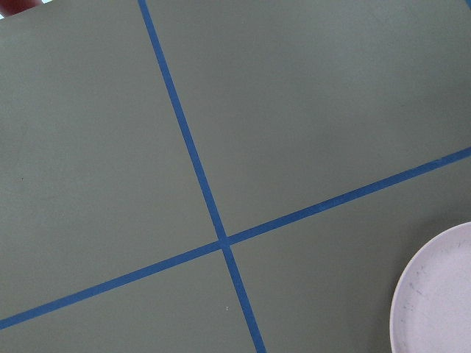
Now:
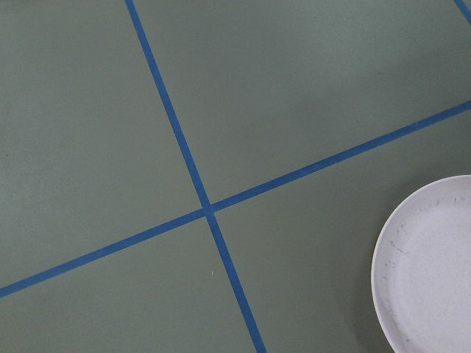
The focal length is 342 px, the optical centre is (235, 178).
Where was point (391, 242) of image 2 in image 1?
[411, 284]
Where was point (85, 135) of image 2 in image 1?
[101, 161]
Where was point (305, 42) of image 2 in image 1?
[328, 69]
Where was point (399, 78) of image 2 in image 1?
[423, 111]
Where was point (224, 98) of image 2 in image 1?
[243, 126]
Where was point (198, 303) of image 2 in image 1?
[212, 338]
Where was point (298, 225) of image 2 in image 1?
[315, 262]
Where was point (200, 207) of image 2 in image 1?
[216, 239]
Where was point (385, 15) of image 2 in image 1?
[412, 43]
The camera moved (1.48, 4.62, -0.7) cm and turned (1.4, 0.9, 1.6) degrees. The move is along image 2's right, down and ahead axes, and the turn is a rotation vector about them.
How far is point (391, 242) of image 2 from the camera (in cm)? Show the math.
Match in image 1: (411, 284)
Lens distortion: small
Corrected for the turn = (411, 284) rotated by (-1.4, -0.9, -1.6) degrees = (409, 287)
Disparity in y = 287 - 242 = 45 px
Pixels from centre = 287 - 178 = 109 px
Depth = (focal length * move down - pixels from centre * move ahead) / disparity = (342 * 4.62 - 109 * (-0.7)) / 45 = (1580.04 - (-76.3)) / 45 = 1656.34 / 45 = 36.8 cm
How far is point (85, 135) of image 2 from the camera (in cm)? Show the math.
Match in image 1: (101, 161)
Lens distortion: small
Corrected for the turn = (101, 161) rotated by (-1.4, -0.9, -1.6) degrees = (95, 173)
Disparity in y = 173 - 135 = 38 px
Pixels from centre = 173 - 178 = -5 px
Depth = (focal length * move down - pixels from centre * move ahead) / disparity = (342 * 4.62 - (-5) * (-0.7)) / 38 = (1580.04 - 3.5) / 38 = 1576.54 / 38 = 41.5 cm
